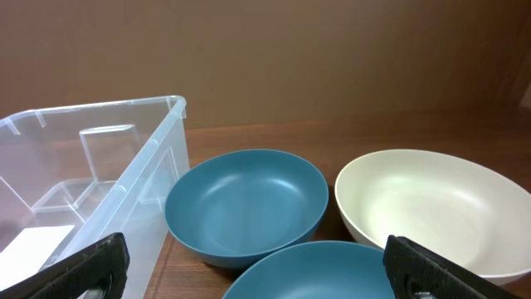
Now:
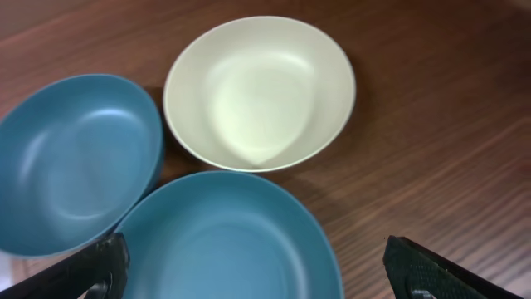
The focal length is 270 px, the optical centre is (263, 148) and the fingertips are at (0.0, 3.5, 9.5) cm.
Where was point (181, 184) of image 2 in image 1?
[324, 246]
